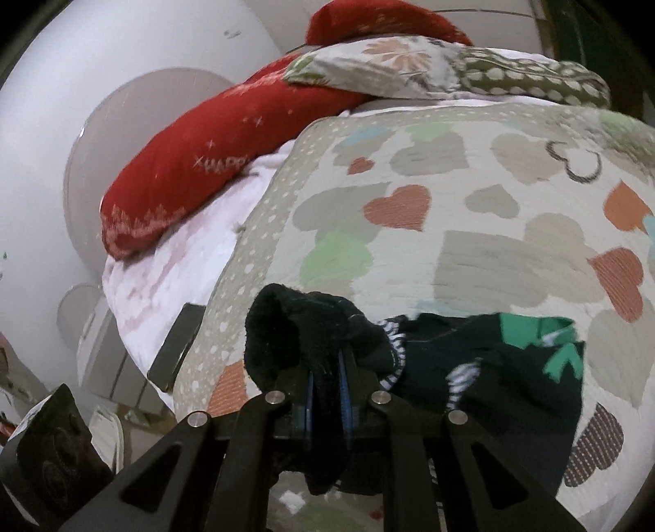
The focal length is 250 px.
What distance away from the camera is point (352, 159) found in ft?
1.32

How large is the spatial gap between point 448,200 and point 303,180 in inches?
10.27

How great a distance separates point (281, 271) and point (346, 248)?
9.5 cm

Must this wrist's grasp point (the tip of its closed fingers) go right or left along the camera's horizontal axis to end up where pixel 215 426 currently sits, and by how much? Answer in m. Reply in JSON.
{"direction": "left", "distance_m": 0.035}

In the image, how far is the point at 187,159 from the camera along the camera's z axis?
0.52 meters

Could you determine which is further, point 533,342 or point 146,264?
point 146,264

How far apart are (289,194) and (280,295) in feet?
1.17

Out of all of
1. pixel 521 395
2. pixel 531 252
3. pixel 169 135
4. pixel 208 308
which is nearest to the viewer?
pixel 521 395

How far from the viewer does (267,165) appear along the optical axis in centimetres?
55.4

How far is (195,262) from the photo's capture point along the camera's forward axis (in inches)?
18.82

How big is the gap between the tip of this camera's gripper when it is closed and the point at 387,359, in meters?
0.04

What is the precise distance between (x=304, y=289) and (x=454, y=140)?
330 millimetres

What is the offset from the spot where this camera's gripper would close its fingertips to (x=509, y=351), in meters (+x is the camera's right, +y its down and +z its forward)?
(0.128, 0.012, 0.005)

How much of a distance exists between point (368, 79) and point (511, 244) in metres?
0.51

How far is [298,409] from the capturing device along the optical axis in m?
0.07

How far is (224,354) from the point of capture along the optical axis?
11.84 inches

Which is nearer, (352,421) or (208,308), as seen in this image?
(352,421)

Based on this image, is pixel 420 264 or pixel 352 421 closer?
pixel 352 421

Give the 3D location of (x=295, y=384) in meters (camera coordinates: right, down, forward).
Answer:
(-0.010, 0.038, 0.087)

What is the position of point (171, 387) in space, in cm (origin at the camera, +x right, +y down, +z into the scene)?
(-23.3, 16.3, 31.1)

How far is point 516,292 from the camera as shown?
0.18 metres

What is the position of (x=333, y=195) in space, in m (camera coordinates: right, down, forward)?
(0.017, -0.133, 0.374)

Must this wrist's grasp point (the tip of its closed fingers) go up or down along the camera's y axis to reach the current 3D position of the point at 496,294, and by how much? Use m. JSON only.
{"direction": "up", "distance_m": 0.024}

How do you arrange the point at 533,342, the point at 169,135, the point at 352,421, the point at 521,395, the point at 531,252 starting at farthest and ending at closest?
the point at 169,135
the point at 531,252
the point at 533,342
the point at 521,395
the point at 352,421

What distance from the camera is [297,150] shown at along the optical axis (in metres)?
0.50

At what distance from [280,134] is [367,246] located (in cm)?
44.5

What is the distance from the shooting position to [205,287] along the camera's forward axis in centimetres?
40.7
